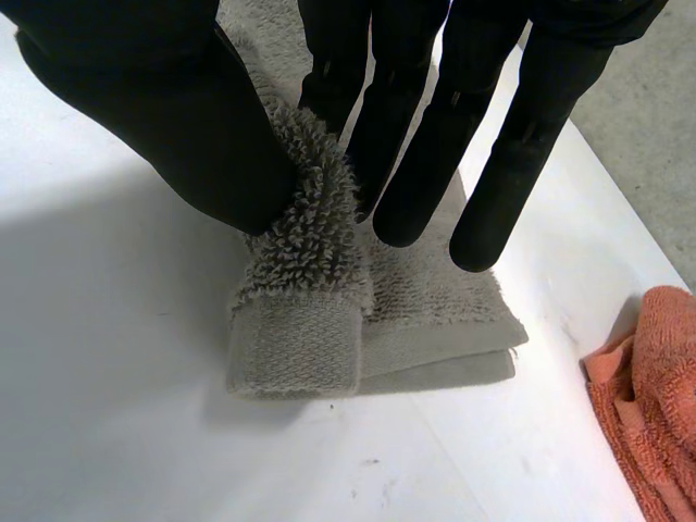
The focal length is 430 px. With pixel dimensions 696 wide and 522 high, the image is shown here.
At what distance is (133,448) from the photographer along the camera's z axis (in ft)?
0.366

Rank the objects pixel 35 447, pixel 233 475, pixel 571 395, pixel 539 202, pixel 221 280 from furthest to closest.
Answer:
pixel 539 202, pixel 571 395, pixel 221 280, pixel 233 475, pixel 35 447

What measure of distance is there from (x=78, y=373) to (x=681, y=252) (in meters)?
0.682

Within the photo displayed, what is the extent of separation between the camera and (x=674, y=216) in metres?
0.550

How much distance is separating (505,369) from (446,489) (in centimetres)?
7.9

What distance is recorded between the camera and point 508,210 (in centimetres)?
13.3

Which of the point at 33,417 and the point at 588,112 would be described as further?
the point at 588,112

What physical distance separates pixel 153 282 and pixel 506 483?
0.562ft

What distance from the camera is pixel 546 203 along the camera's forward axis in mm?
371

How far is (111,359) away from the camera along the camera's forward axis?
0.118 m

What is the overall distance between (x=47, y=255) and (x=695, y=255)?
690mm

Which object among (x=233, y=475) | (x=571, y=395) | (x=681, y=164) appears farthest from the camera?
(x=681, y=164)

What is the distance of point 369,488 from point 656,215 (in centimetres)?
59.4

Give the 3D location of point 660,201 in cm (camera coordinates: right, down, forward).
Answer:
(41.3, -7.3, 55.3)

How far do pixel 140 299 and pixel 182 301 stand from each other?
1.3cm

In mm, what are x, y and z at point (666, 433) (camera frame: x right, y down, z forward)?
(174, 95, 229)

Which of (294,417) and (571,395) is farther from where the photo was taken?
(571,395)

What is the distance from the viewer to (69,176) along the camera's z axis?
0.134 metres

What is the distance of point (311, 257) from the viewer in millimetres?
103

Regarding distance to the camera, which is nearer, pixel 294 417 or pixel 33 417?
pixel 33 417

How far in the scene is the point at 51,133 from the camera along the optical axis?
5.40 inches

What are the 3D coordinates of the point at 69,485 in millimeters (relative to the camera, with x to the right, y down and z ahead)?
(-65, 54, 101)

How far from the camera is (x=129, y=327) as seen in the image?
12.5 centimetres
